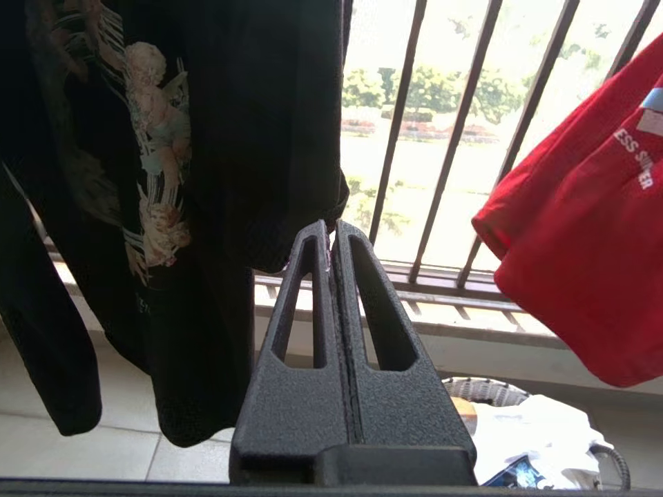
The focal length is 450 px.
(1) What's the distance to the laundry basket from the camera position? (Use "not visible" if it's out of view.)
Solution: 104 centimeters
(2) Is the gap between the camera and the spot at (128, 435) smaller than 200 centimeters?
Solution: yes
